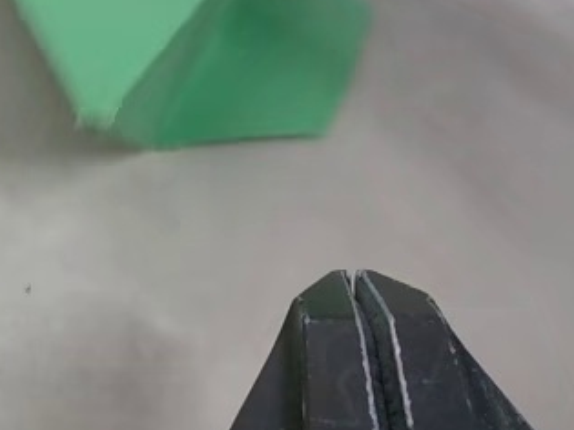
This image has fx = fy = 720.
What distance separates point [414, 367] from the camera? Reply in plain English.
6.9 cm, roughly.
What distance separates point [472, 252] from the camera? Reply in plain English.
20.0 cm, roughly.
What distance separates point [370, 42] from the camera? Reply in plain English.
23.7 cm, roughly.
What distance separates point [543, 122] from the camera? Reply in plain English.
26.0 cm, roughly.
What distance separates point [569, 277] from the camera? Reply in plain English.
21.4 cm, roughly.
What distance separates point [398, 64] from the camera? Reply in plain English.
23.8 cm, roughly.
